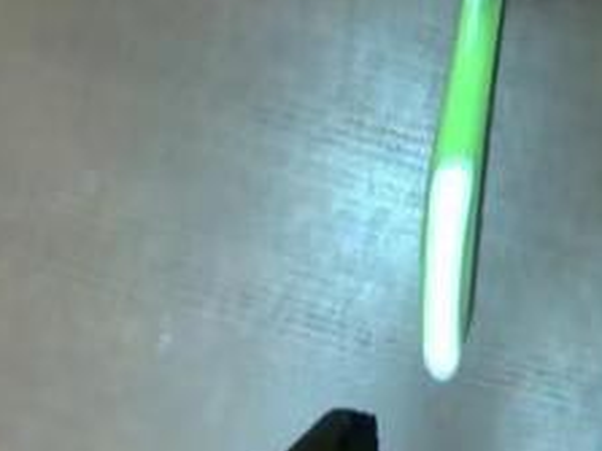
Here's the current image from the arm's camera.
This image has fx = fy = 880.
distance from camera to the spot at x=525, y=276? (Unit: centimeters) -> roughly 17.6 centimeters
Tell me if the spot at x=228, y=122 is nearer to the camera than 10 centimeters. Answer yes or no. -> no
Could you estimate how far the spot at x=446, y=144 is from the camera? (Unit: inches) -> roughly 6.2 inches
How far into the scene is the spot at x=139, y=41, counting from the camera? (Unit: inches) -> roughly 6.8 inches
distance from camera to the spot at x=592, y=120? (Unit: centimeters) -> roughly 15.7 centimeters
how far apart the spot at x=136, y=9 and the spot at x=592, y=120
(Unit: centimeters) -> roughly 8.7 centimeters
